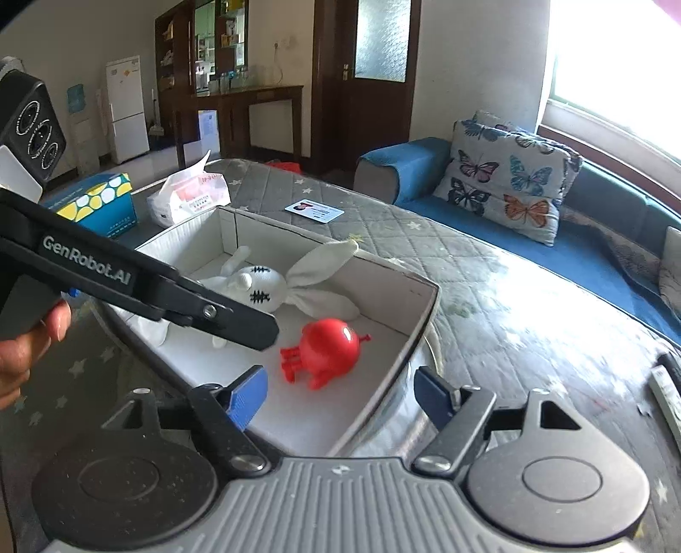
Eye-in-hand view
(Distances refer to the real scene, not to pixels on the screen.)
**Question:** What's the straight distance from the point at (187, 273) over to the point at (162, 146)? Reply in plain English.
**Answer:** From the point at (187, 273) to the point at (162, 146) it is 4.17 m.

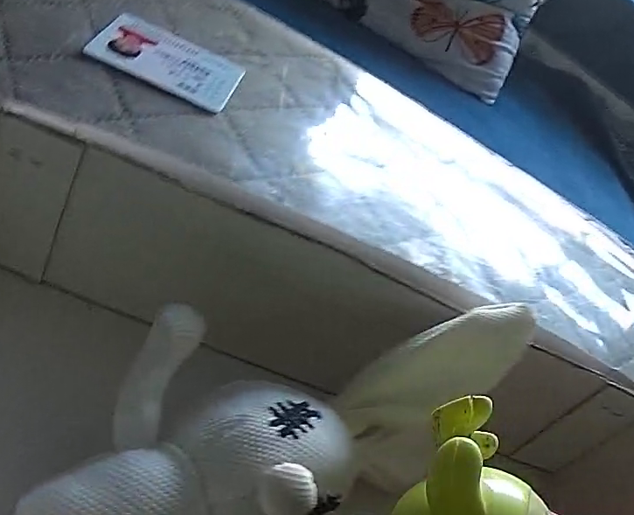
**Question:** What's the straight distance from the point at (63, 277) over to the point at (1, 157)? Reply in plain English.
**Answer:** From the point at (63, 277) to the point at (1, 157) it is 0.05 m.

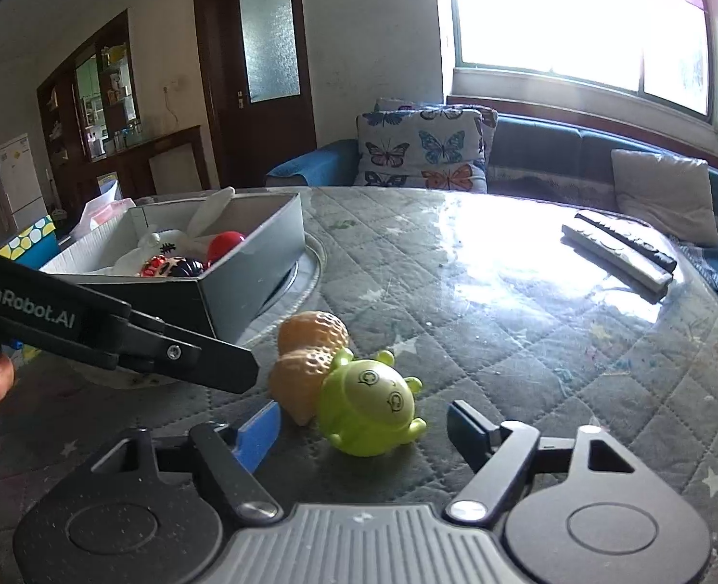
**Question:** What's the straight distance from the point at (431, 483) over to the point at (630, 164)? Reply in plain English.
**Answer:** From the point at (431, 483) to the point at (630, 164) it is 1.82 m.

